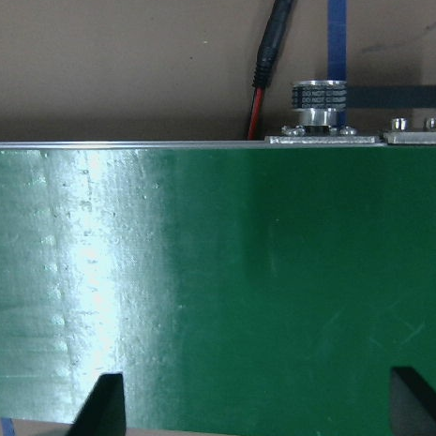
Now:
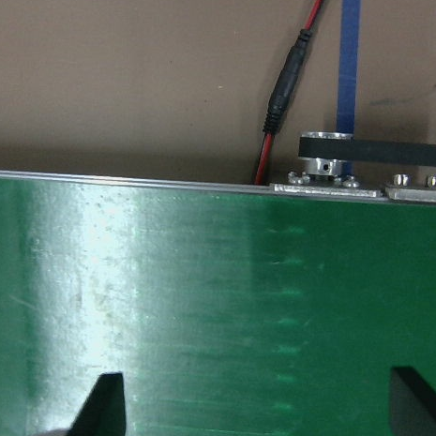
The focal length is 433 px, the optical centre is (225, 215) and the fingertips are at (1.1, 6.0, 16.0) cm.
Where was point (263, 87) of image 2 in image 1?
[250, 39]
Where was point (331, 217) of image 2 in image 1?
[329, 166]
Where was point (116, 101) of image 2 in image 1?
[97, 64]
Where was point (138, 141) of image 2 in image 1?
[123, 104]
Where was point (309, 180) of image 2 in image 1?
[305, 132]
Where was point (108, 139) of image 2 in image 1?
[91, 104]
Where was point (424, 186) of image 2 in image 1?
[422, 128]
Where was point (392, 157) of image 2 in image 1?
[388, 102]
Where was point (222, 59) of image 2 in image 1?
[206, 12]
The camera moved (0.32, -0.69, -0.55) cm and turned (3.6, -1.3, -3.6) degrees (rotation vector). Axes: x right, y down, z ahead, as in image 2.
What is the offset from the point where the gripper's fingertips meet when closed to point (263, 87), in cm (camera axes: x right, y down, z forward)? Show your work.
Same point in image 1: (250, 39)
Lens distortion: small
Without the rotation = (250, 39) rotated by (-3.6, 1.3, 3.6) degrees = (269, 72)
Shift in y = 72 − 87 = -15 px
Pixels from centre = 72 − 215 = -143 px
Depth = (focal length × move down − pixels from centre × move ahead) ÷ shift = (433 × (-0.69) − (-143) × (-0.55)) ÷ (-15) = (-298.77 − 78.65) ÷ (-15) = -377.42 ÷ (-15) = 25.2 cm
Right of the camera = (x − centre x) × depth ÷ focal length = (263 − 225) × 25.2 ÷ 433 = 2.2 cm
Down from the camera = (y − centre y) × depth ÷ focal length = (87 − 215) × 25.2 ÷ 433 = -7.4 cm
Offset = (right, down, depth) − fingertips = (2.2, -7.4, 25.2) − (1.1, 6.0, 16.0) = (1.1, -13.4, 9.2) cm
Would closing now pinch that exact spot? no
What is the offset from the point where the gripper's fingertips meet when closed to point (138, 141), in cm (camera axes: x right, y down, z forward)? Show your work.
Same point in image 1: (123, 104)
Lens distortion: small, but the parallax is too slight for a reliable depth
Estimated depth ≈ 27.2 cm
Right of the camera = (x − centre x) × depth ÷ focal length = (138 − 225) × 27.2 ÷ 433 = -5.5 cm
Down from the camera = (y − centre y) × depth ÷ focal length = (141 − 215) × 27.2 ÷ 433 = -4.6 cm
Offset = (right, down, depth) − fingertips = (-5.5, -4.6, 27.2) − (1.1, 6.0, 16.0) = (-6.6, -10.6, 11.2) cm
Would closing now pinch that exact spot? no
